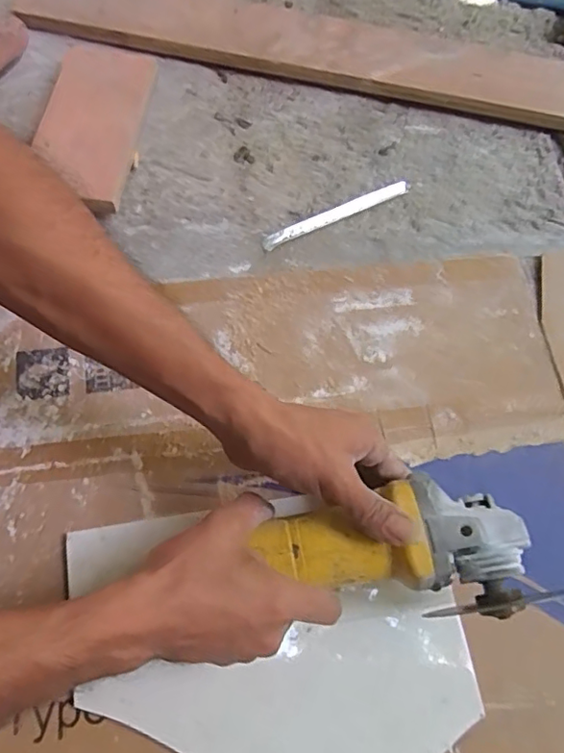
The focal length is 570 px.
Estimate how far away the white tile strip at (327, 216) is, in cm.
61.0
